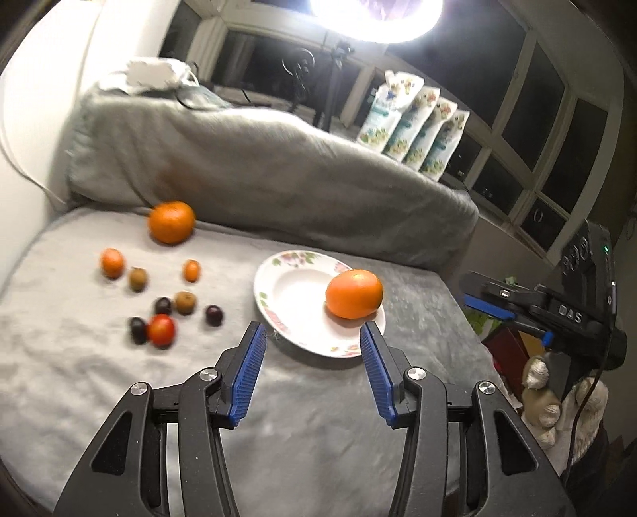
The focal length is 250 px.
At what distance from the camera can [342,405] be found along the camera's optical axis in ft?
0.746

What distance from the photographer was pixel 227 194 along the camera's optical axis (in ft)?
1.159

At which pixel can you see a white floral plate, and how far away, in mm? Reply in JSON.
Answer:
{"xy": [295, 302], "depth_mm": 320}

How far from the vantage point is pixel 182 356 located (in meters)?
0.210

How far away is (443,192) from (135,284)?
0.539 meters

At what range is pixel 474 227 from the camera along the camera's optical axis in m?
0.501

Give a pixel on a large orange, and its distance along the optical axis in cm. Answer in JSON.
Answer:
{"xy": [353, 293], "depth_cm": 29.0}

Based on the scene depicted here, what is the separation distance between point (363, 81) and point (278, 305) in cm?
108.5

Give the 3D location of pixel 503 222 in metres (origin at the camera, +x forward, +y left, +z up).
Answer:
(1.545, -1.560, 0.341)

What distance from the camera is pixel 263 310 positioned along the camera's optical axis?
26.1cm

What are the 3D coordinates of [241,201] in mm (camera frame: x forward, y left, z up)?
(365, 113, 98)

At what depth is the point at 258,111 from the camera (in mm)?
312

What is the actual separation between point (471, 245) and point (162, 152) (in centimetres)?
69.6

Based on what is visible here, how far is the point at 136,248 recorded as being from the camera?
28.7 centimetres

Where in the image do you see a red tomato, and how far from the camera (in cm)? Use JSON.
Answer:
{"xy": [161, 329], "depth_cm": 20.1}

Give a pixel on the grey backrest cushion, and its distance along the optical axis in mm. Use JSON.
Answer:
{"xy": [259, 167], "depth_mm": 334}

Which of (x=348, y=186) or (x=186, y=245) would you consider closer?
(x=186, y=245)

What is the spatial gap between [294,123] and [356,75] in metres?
0.877

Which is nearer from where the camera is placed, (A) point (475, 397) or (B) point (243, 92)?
(A) point (475, 397)

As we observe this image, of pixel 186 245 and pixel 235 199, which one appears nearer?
pixel 186 245

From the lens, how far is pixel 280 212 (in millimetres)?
389
